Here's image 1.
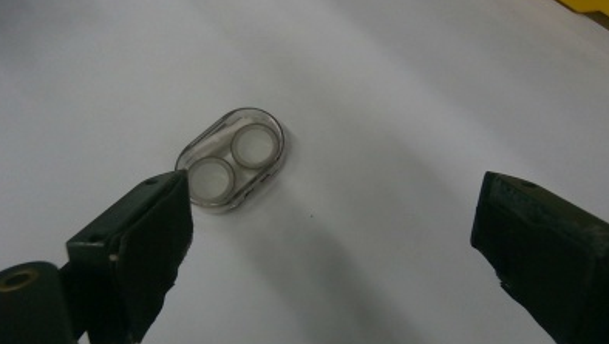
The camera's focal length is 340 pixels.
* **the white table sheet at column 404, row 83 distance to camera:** 21.2 centimeters
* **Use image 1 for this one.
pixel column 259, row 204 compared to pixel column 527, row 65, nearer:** pixel column 259, row 204
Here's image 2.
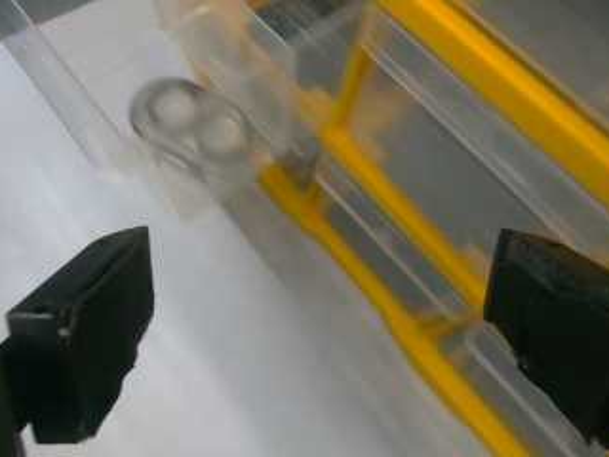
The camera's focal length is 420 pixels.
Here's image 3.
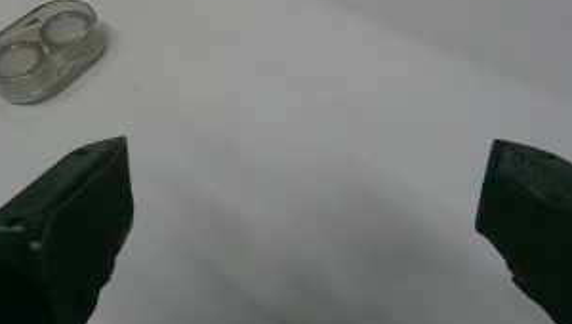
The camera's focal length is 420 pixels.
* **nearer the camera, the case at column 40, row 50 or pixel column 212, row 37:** the case at column 40, row 50
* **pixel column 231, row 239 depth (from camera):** 16.6 centimeters
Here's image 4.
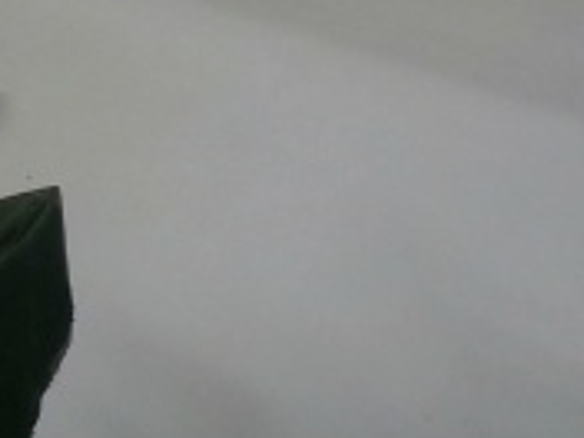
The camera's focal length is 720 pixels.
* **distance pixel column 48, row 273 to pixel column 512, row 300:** 13.0 centimeters
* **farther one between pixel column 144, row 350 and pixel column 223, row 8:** pixel column 223, row 8
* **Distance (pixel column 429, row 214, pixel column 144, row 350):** 8.7 centimeters
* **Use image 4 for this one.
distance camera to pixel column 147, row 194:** 21.5 centimeters
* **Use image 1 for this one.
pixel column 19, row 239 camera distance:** 17.8 centimeters
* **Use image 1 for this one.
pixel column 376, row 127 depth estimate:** 20.2 centimeters
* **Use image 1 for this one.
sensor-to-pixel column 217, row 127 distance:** 18.2 centimeters
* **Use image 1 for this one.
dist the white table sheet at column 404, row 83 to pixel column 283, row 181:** 9.8 centimeters
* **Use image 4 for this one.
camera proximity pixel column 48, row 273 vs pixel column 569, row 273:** pixel column 48, row 273
